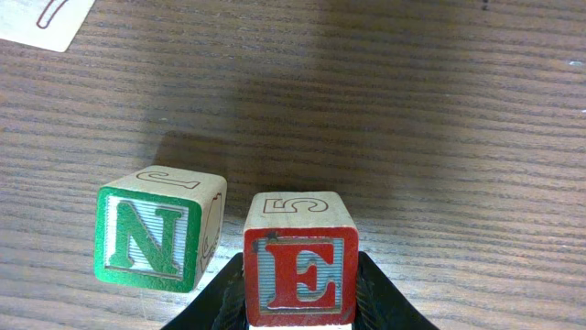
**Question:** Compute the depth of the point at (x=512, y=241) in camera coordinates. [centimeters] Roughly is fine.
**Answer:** 11 centimeters.

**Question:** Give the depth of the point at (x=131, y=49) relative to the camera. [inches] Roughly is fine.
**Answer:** 4 inches.

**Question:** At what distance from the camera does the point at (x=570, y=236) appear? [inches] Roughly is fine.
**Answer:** It's about 5 inches away.

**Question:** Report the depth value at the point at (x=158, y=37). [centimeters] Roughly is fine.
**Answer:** 10 centimeters or so.

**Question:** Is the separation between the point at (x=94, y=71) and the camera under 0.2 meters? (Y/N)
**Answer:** Y

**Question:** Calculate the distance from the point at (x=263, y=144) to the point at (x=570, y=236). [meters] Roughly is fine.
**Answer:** Around 0.12 meters.

